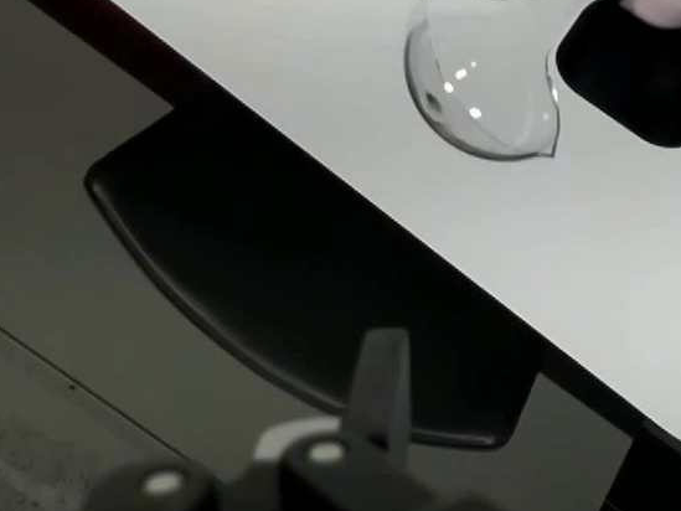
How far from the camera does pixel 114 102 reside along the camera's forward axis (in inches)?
81.11

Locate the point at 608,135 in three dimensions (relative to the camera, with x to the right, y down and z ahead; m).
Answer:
(0.152, -0.068, 0.502)

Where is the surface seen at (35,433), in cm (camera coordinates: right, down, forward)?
(-54.6, 32.5, 176.0)

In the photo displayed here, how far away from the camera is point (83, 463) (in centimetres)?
175.1

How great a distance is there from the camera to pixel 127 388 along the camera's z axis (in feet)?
5.94

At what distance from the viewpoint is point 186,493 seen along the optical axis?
4.31 inches

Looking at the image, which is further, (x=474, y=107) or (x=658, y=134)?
(x=658, y=134)

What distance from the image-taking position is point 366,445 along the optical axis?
119mm

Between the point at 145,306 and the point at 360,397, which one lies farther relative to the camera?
the point at 145,306

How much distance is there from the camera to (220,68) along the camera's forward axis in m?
0.69

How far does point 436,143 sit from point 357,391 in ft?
1.58

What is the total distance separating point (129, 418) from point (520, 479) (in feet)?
2.57

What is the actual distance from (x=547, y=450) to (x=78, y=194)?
3.632 ft

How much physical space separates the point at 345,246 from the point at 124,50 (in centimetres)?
134.1

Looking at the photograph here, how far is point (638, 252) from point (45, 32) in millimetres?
1804

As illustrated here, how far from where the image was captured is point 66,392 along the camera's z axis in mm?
1799

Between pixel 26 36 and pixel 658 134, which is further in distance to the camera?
pixel 26 36

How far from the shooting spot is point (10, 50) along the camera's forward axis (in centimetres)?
205.6

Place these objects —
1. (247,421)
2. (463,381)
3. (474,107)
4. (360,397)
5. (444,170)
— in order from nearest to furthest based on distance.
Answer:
(360,397) → (474,107) → (444,170) → (463,381) → (247,421)

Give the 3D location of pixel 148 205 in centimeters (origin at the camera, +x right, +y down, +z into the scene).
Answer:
(-17.6, -4.7, 88.8)

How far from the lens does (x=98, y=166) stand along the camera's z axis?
89.3 cm

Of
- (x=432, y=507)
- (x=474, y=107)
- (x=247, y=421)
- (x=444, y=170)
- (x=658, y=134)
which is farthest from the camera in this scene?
(x=247, y=421)

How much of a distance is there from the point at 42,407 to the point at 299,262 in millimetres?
1048
